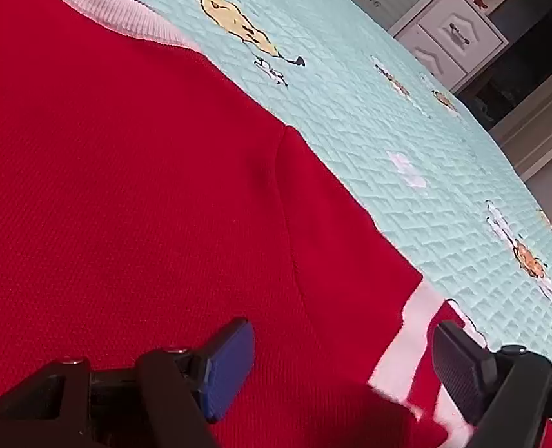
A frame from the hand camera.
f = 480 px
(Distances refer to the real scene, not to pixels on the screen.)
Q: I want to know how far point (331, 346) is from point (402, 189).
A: 24.3 centimeters
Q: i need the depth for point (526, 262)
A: 56.3 centimeters
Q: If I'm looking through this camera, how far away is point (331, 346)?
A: 17.9 centimeters
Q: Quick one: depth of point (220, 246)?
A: 17.6 centimeters
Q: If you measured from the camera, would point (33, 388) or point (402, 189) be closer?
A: point (33, 388)
